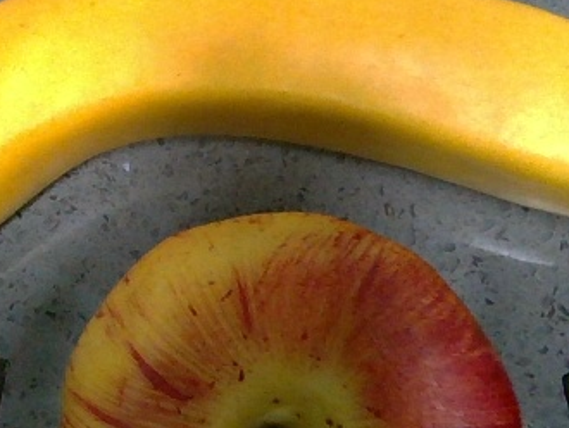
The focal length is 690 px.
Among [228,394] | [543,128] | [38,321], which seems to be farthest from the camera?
[38,321]

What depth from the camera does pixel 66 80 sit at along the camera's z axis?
0.444ft

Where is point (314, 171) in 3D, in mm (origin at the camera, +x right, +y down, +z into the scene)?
(7, -10, 162)

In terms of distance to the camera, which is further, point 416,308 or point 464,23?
point 464,23

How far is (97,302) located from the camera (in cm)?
15.6

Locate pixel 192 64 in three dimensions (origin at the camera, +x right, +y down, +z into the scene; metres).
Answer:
(-0.018, -0.030, 0.135)

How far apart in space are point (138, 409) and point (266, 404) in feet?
0.053

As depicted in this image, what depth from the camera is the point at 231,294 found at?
88 millimetres

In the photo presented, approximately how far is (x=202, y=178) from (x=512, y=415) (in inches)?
3.66

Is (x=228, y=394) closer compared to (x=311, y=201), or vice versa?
(x=228, y=394)

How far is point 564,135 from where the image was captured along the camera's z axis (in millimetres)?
132

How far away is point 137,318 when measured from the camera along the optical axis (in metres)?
0.090

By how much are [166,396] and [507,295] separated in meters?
0.091

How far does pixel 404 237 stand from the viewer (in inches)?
6.20

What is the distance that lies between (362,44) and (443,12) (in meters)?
0.017

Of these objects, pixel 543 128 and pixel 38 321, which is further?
pixel 38 321

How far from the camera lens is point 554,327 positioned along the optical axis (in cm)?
15.1

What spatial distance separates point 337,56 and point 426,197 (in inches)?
1.69

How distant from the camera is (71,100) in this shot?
13.6 centimetres

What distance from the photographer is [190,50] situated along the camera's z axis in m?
0.135

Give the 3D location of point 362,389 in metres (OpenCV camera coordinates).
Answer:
(0.009, 0.021, 0.087)

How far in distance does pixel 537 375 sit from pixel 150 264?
9.3 cm

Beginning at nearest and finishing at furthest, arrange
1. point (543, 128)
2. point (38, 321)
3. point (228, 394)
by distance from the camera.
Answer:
point (228, 394)
point (543, 128)
point (38, 321)
